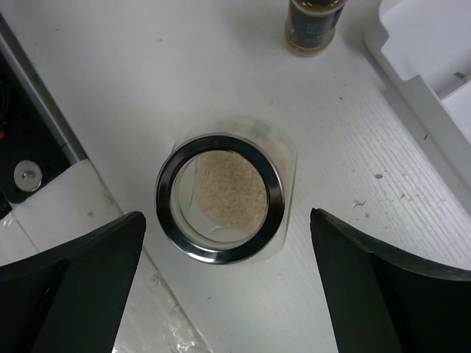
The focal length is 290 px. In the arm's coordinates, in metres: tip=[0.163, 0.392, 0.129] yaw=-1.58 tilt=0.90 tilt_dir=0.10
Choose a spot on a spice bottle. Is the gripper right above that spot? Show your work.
Spice bottle: pixel (310, 29)
Spot straight below the gripper: (244, 204)
Error right in the image ≈ 0.049 m
Error up in the image ≈ 0.114 m
Image right, in the arm's axes = (cos(yaw), sin(yaw)) = (cos(-1.58), sin(-1.58)) = (-0.009, -1.000)
Image up, in the arm's axes = (-sin(yaw), cos(yaw)) = (1.000, -0.009)
Move = error right · image right + error up · image up = 0.049 · (-0.009, -1.000) + 0.114 · (1.000, -0.009) = (0.114, -0.050) m
Target = tip + move = (0.163, 0.392) + (0.114, -0.050) = (0.277, 0.342) m
Length of the move = √(0.114² + (-0.050)²) = 0.124 m
Lined up (within 0.02 m)? 0.124 ≥ 0.02, so no
